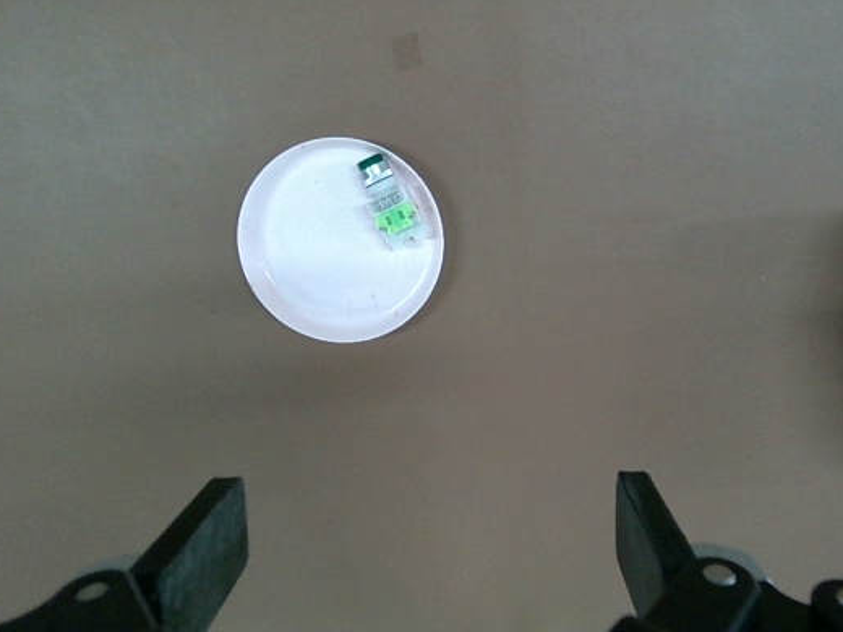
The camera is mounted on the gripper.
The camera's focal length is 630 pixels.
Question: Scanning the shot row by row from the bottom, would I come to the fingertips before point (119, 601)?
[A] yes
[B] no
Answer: [B]

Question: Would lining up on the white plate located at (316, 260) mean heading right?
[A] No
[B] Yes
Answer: [A]

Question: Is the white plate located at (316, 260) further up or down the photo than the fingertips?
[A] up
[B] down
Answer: [A]

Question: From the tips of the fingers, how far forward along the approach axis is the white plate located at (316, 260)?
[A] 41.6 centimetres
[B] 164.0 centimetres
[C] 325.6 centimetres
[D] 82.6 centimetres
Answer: [A]

